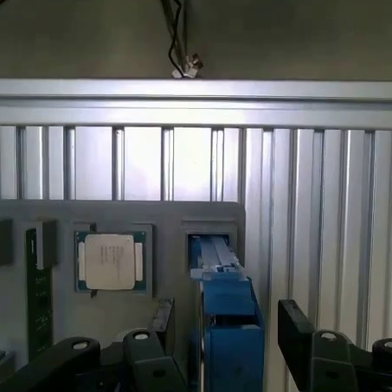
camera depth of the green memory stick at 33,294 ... 0.249 m
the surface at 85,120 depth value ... 0.272 m
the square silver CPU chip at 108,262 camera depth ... 0.255 m
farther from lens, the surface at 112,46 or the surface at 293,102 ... the surface at 112,46
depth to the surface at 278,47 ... 1.065 m
